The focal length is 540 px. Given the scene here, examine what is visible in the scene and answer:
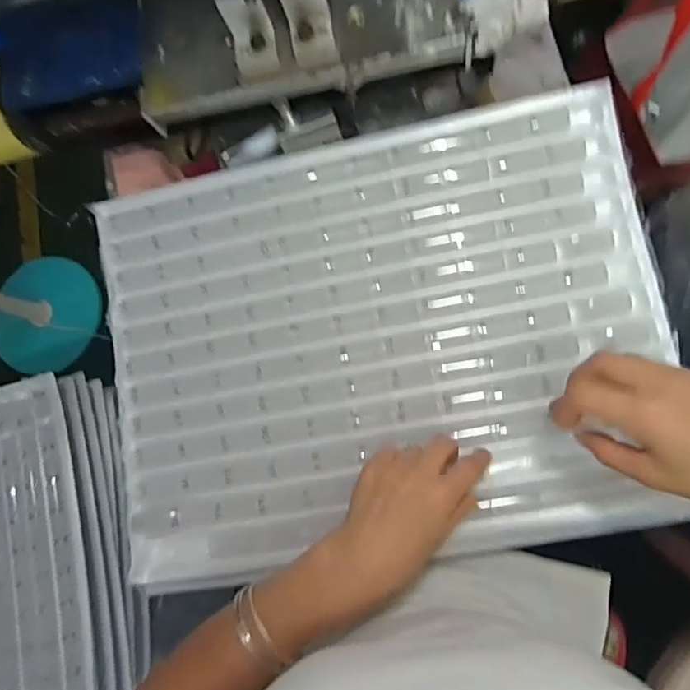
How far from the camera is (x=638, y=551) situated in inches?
31.00

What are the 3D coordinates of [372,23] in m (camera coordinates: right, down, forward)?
(0.021, -0.243, 0.398)

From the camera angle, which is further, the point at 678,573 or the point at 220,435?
the point at 678,573

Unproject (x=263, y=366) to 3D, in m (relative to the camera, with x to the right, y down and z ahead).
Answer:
(-0.068, 0.018, 0.457)

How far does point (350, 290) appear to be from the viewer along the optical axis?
0.457 meters

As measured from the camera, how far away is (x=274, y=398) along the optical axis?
0.453 metres

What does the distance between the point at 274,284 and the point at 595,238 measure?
0.881ft

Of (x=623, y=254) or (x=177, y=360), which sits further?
(x=177, y=360)

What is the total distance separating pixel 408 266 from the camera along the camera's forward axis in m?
0.455

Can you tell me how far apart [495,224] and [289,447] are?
251 mm

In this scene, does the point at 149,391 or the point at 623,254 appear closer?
the point at 623,254

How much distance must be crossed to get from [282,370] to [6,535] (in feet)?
1.684

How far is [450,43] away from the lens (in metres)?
0.385

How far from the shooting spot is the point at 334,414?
445 millimetres

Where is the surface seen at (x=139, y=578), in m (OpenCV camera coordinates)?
(-0.170, 0.193, 0.459)

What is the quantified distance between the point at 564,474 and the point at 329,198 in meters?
0.296

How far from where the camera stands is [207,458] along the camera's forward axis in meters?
0.458

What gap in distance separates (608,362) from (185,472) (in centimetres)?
33.6

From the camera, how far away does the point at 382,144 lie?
46.7 cm

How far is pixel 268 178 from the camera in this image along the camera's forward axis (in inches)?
18.38

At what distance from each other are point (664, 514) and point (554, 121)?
322mm
